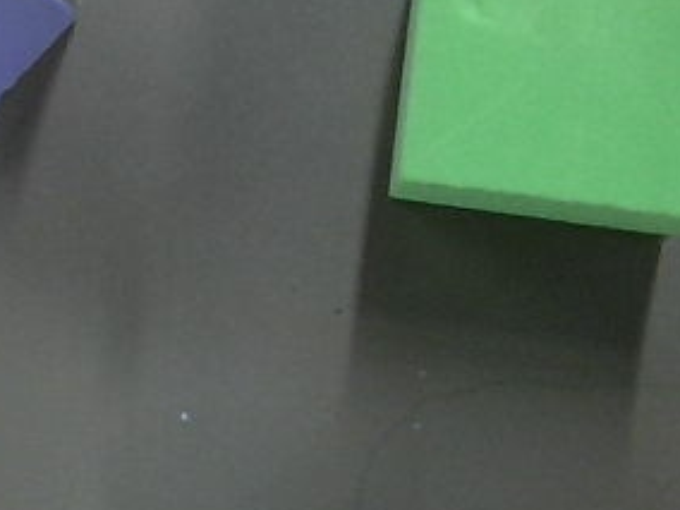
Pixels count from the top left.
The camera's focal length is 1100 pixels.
- the point at column 75, row 336 rearward offset from the point at column 468, row 199 (m): 0.04
- the point at column 389, row 262 distance from viewpoint (m): 0.25
- the point at column 480, row 298 depth (m): 0.25
- distant one of the point at column 547, row 15, the point at column 226, row 300: point at column 226, row 300
- the point at column 307, row 25 z-depth (m): 0.25
- range the point at column 226, row 300 to the point at column 480, row 298 (m): 0.06
